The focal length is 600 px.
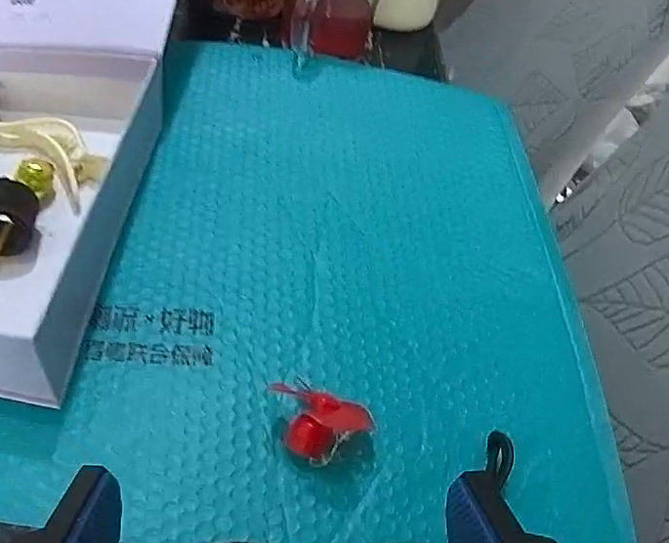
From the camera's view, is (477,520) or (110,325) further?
(110,325)

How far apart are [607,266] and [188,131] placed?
350 mm

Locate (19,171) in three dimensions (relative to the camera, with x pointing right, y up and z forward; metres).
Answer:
(-0.187, 0.063, 0.321)

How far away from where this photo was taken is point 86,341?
0.946ft

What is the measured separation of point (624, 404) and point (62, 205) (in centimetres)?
42.1

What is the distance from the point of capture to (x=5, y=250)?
0.999ft

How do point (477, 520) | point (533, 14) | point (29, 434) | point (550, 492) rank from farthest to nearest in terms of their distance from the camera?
point (533, 14) > point (550, 492) > point (29, 434) > point (477, 520)

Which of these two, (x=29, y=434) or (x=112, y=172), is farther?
(x=112, y=172)

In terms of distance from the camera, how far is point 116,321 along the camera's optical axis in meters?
0.300

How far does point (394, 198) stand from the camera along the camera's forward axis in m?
0.395

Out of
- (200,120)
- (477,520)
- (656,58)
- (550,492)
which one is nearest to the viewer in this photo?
(477,520)

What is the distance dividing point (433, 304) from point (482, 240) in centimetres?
6.9

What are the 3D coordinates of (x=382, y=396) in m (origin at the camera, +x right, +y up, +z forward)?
(0.025, -0.064, 0.302)

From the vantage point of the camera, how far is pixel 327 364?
0.308m

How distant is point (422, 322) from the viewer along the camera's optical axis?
0.337 metres

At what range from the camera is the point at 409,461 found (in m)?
0.283

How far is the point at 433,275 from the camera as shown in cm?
36.0

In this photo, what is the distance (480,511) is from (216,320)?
231mm

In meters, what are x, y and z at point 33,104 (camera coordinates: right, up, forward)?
(-0.213, 0.125, 0.383)

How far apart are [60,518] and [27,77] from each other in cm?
36.9

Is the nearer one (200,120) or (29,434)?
(29,434)

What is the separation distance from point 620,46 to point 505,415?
492 millimetres

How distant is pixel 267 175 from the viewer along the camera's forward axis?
0.390 metres
